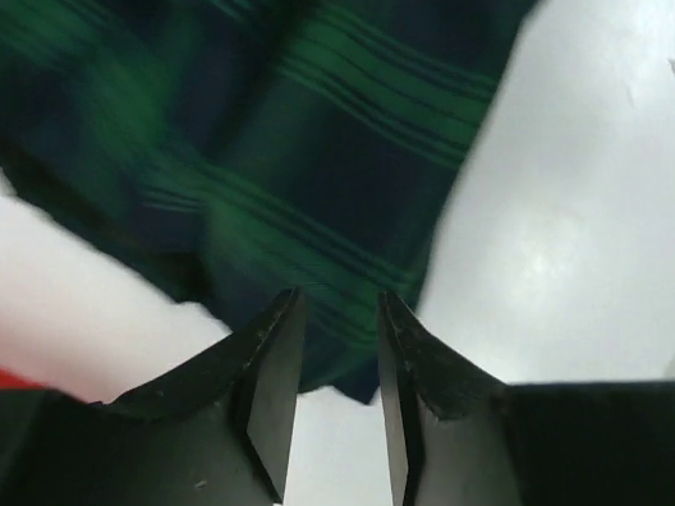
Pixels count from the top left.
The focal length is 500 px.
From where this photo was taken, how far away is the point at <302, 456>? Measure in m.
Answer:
0.301 metres
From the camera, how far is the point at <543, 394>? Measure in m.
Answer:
0.034 metres
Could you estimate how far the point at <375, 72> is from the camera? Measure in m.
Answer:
0.198 metres
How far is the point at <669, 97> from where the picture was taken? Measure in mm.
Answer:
222 millimetres
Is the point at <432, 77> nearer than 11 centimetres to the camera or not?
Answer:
no
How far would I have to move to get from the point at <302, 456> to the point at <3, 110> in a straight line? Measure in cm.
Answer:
24.4 centimetres
